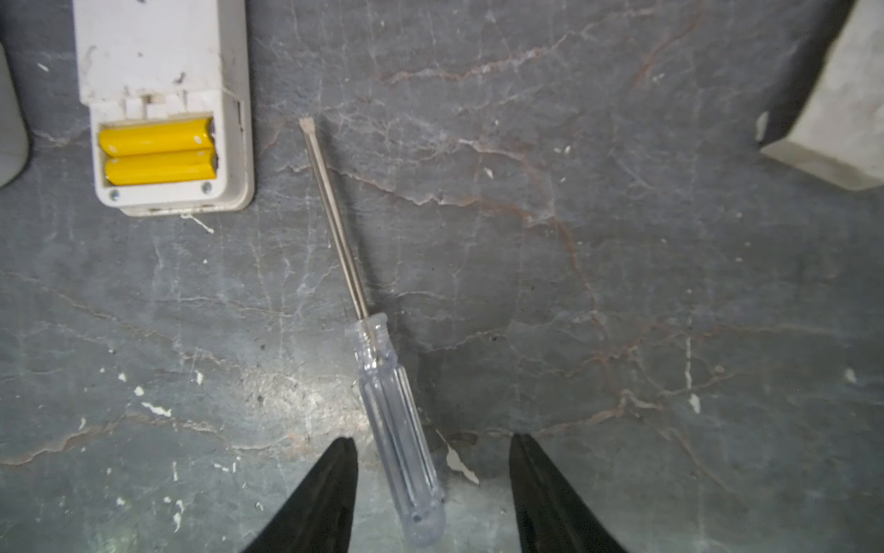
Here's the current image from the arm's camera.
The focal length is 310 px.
to reach the long flat-bladed screwdriver at (369, 330) the gripper should move how much each direction in its frame
Report lengths in inches. Digits only. Positive means right and down and forward.
=> -0.9, -0.7, 1.3
Should the TCP slide left or right to align with the face-down white remote control at (162, 58)?
=> left
How much more forward travel do the fingers need to be level with the face-down white remote control at (162, 58)? Report lengths in inches. Digits only.
=> 2.5
I'd like to know the vertical offset, gripper frame, from my fingers' line to the face-down white remote control at (162, 58). Report lengths in inches. Digits only. Count down as positive.
=> -4.0
